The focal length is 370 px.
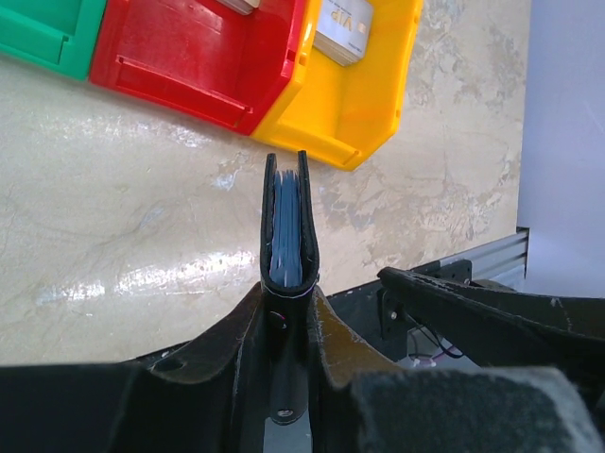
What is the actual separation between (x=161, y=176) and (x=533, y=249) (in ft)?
2.194

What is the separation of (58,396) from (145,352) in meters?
0.319

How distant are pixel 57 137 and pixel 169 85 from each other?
8.8 cm

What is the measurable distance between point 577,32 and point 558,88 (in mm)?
81

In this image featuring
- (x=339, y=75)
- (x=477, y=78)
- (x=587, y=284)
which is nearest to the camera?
(x=339, y=75)

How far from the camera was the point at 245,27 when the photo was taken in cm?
31.9

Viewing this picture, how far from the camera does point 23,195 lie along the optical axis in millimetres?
250

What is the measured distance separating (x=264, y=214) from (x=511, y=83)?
62.8cm

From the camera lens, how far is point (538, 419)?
31 mm

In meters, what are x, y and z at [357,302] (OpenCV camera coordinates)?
(0.060, 0.089, 0.451)

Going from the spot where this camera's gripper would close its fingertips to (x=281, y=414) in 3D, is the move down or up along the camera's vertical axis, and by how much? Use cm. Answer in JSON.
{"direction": "down", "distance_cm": 4.6}

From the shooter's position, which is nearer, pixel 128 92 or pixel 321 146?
pixel 128 92

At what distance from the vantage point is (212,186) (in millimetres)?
327

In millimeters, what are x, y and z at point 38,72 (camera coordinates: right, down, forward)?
(-182, -106, 246)

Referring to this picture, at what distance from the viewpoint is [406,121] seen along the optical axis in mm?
460

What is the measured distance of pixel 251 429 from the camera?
8.3cm

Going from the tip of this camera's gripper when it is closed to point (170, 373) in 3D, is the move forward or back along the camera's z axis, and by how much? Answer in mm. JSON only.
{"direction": "back", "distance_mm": 84}

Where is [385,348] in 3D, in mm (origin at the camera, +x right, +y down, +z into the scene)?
(102, 158, 488)

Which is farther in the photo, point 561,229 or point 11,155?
point 561,229

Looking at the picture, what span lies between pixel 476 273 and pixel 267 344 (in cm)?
56.9

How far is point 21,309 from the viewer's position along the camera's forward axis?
0.846 ft

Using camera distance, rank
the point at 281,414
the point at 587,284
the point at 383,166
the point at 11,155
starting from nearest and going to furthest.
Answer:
the point at 281,414, the point at 11,155, the point at 383,166, the point at 587,284

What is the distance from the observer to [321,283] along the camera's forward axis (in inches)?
16.39

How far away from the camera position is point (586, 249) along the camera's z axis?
0.615 m

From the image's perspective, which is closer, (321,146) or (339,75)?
(321,146)

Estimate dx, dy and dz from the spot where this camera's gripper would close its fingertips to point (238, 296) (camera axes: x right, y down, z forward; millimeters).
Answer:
(-60, 41, 210)

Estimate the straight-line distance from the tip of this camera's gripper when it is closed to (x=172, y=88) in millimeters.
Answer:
186
